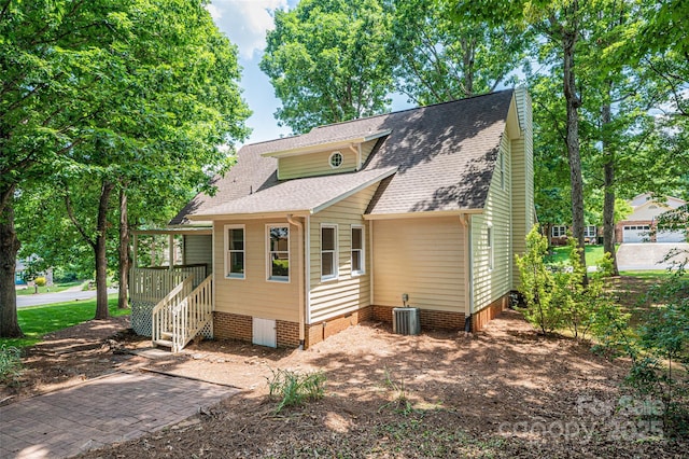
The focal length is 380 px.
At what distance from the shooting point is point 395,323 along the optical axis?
10367 millimetres

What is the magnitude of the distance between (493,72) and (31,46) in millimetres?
23525

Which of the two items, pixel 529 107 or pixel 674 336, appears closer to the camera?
pixel 674 336

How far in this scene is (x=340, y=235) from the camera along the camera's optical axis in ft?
34.2

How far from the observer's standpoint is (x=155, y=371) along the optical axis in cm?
834

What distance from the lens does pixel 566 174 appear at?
21312 millimetres

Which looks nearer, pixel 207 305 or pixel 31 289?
pixel 207 305

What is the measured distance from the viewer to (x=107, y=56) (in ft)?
26.8

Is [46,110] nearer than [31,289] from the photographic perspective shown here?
Yes

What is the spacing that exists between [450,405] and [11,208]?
13.3 m

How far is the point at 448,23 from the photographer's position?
19.9 meters

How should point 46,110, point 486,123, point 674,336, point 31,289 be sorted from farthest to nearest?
1. point 31,289
2. point 486,123
3. point 46,110
4. point 674,336

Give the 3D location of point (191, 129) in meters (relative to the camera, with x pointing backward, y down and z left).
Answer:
(-11.25, -2.97, 4.58)

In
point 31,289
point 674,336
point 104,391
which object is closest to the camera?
point 674,336

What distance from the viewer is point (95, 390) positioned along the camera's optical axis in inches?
283

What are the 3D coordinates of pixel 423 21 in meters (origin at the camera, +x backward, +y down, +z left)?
(-22.34, -12.35, -4.69)

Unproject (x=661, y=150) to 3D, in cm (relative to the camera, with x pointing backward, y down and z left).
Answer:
(-1855, -390, -1561)

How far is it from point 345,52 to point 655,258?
1200 inches

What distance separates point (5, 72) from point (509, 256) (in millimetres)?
15275

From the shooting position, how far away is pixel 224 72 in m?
16.7

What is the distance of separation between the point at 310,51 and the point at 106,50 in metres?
20.6

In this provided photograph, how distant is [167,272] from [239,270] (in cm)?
261

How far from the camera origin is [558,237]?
155 ft
